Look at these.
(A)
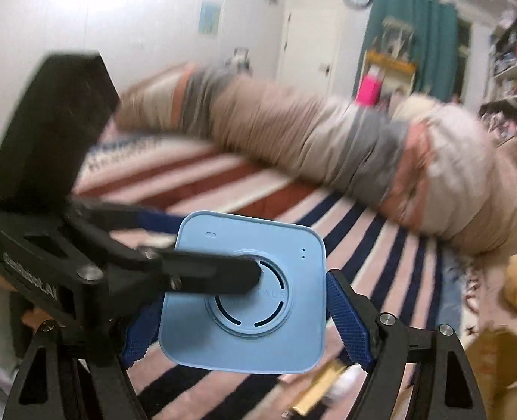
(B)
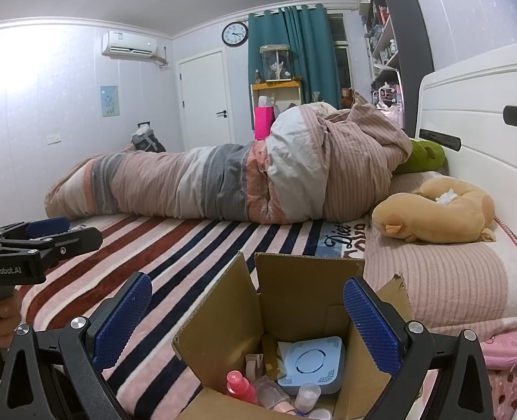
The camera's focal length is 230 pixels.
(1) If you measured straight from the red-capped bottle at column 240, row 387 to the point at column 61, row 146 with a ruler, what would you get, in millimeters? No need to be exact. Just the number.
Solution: 2661
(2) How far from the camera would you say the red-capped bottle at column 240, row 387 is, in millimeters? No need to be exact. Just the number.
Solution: 170
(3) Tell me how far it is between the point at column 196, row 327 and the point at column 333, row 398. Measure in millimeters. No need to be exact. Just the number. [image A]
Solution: 222
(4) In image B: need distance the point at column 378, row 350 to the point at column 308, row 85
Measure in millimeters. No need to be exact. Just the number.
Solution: 3025
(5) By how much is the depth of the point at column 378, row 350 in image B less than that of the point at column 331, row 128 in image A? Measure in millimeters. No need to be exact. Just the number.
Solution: 472
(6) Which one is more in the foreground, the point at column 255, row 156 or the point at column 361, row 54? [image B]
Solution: point at column 255, row 156
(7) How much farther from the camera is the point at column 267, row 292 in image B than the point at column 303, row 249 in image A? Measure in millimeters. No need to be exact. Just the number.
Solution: 169
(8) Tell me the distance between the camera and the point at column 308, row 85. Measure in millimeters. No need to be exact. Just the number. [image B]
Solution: 2553
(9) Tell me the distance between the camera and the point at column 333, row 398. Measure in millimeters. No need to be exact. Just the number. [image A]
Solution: 186
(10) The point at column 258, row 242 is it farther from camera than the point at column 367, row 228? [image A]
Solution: No.
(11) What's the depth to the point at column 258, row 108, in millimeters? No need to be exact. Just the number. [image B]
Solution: 2610
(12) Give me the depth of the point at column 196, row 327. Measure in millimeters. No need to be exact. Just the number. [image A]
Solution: 89
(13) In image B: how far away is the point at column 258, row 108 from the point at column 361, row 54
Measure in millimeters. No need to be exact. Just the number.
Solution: 1563
